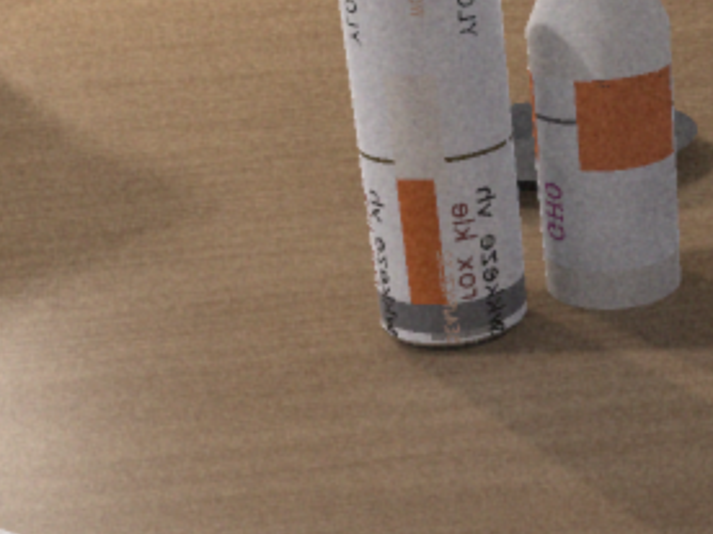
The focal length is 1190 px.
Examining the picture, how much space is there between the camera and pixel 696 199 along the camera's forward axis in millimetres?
520

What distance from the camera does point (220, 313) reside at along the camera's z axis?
0.473 meters

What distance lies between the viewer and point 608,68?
393mm

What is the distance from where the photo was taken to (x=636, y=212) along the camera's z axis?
412mm

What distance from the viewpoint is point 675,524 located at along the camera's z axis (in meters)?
0.302

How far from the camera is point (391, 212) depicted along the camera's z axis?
0.398 metres

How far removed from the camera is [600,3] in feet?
1.279
